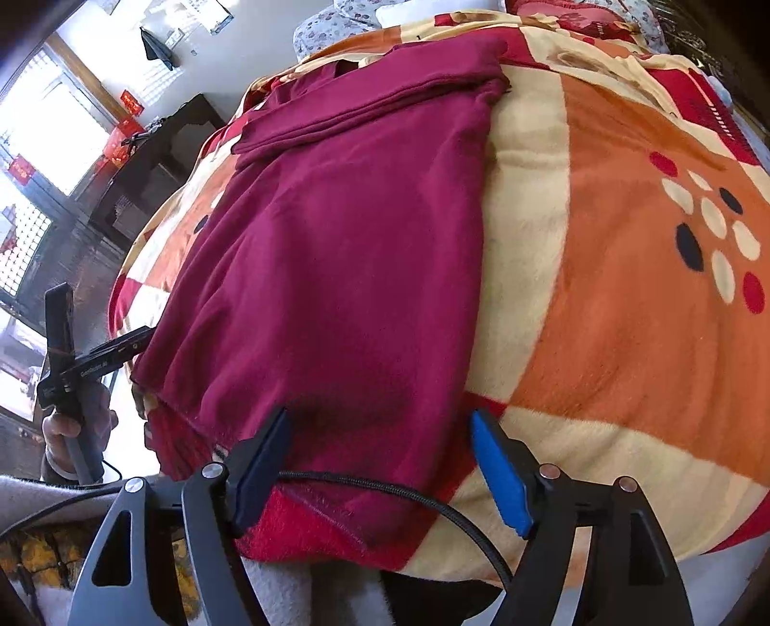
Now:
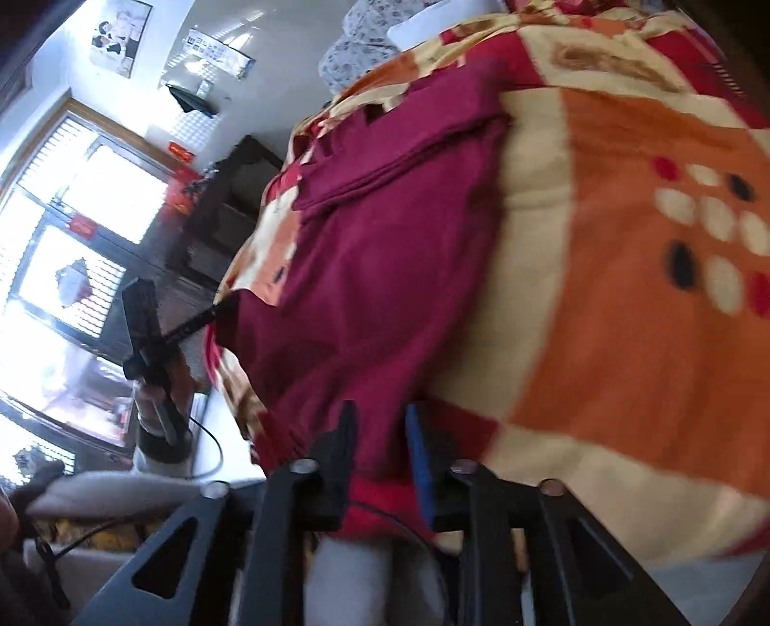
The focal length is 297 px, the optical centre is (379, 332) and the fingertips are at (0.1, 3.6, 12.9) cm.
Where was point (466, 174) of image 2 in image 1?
[454, 122]
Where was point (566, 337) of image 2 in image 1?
[576, 302]
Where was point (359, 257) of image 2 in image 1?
[302, 198]
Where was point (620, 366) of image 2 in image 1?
[640, 339]
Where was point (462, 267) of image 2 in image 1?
[447, 206]
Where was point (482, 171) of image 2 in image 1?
[474, 121]
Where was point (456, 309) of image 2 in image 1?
[434, 255]
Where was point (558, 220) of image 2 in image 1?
[557, 181]
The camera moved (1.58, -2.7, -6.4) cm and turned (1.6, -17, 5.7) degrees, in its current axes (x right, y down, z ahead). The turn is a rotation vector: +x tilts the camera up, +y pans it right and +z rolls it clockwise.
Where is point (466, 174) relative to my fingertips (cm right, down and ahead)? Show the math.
In image 1: (454, 122)
Lens distortion: too large to triangulate
Depth ≈ 23.5 cm
Right of the camera ≈ 8.0 cm
Down from the camera ≈ -14.5 cm
Offset = (right, down, depth) - fingertips = (8.0, -14.5, 23.5) - (0.1, 3.6, 12.9) = (7.9, -18.1, 10.6) cm
Between the fingers? no
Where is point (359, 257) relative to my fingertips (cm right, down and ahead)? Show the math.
In image 1: (302, 198)
Lens distortion: too large to triangulate
Depth ≈ 31.1 cm
Right of the camera ≈ -2.2 cm
Down from the camera ≈ -8.1 cm
Offset = (right, down, depth) - fingertips = (-2.2, -8.1, 31.1) - (0.1, 3.6, 12.9) = (-2.3, -11.7, 18.2) cm
Between the fingers? no
